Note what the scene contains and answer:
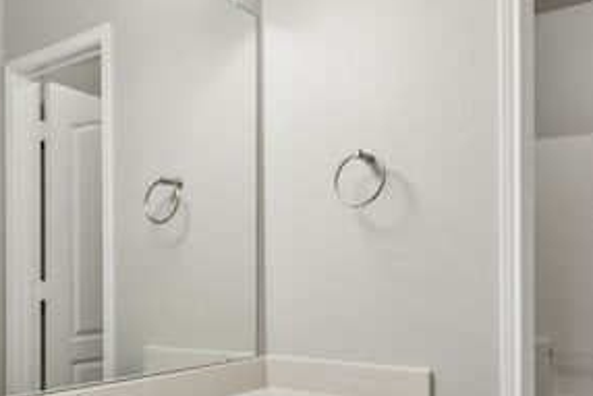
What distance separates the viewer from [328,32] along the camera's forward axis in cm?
189

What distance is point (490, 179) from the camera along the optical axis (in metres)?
1.57

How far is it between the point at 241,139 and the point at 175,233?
37 centimetres

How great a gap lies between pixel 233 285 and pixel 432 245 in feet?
1.99

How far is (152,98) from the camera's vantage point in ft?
5.71

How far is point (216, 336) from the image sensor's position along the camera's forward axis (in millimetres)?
1786

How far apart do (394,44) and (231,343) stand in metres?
0.95

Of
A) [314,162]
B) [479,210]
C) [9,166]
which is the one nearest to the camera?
[9,166]

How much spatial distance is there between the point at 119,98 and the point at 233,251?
55cm

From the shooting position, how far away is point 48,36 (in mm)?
1436

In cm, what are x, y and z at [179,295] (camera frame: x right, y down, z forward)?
(-33, 28, 173)

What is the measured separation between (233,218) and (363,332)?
53cm

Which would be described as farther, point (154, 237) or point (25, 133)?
point (154, 237)

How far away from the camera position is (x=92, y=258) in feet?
4.88

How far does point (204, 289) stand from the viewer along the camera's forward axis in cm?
180

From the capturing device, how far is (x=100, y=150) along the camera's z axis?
1564mm

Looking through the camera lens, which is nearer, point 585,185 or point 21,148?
point 21,148

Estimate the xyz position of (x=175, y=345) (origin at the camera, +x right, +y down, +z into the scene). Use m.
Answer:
(-0.33, 0.41, 1.67)

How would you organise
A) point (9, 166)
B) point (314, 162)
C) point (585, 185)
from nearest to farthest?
point (9, 166) → point (314, 162) → point (585, 185)

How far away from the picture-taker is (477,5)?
1.64 m

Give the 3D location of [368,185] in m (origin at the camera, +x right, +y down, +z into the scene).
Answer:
(0.20, -0.03, 1.75)

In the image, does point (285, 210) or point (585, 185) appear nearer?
point (285, 210)

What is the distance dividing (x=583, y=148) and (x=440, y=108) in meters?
1.65
